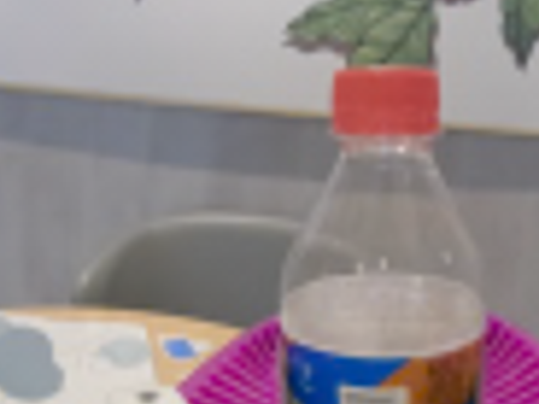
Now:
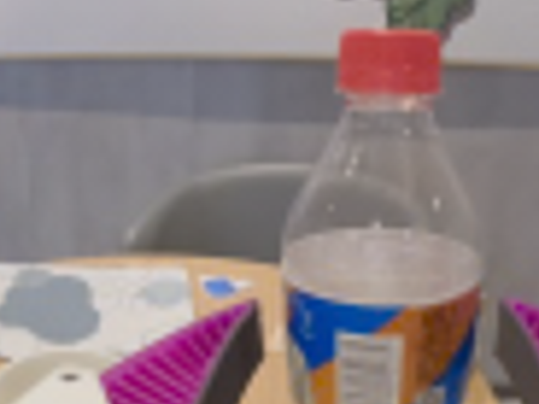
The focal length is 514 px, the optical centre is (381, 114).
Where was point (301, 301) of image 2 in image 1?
moved
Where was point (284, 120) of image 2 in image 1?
[239, 170]
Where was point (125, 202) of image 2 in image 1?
[77, 240]
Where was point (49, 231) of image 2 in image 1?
[0, 262]
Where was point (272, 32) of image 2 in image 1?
[232, 82]
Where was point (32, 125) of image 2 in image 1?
out of view
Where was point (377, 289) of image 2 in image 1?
moved
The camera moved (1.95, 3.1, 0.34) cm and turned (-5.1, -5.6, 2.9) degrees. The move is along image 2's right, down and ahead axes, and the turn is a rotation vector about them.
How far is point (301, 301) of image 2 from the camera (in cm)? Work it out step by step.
Match in image 1: it moved, so can't triangulate
Estimated depth ≈ 13.3 cm
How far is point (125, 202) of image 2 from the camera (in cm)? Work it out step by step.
Match in image 1: (77, 240)
Lens distortion: too large to triangulate
Estimated depth ≈ 136.7 cm
